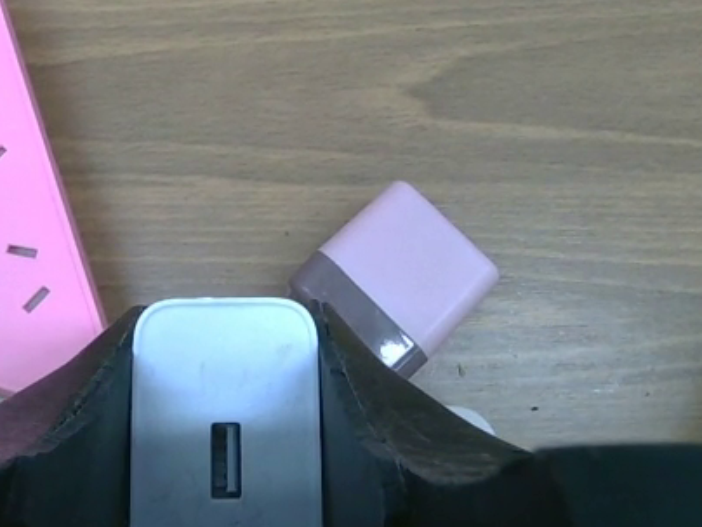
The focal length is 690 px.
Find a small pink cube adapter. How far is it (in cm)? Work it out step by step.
Location: (397, 268)
Opposite edges: (341, 230), (452, 330)
Span in the image = sqrt((452 - 341)**2 + (330 - 230)**2) = 149 px
Real span ~ 3.7 cm
Depth = focal length * real span / span in the image = 690 * 3.7 / 149 = 17.1 cm
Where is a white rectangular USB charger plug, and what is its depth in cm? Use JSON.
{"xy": [225, 508], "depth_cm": 10.8}
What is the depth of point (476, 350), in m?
0.193
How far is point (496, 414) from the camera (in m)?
0.189
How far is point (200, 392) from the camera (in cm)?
11.5
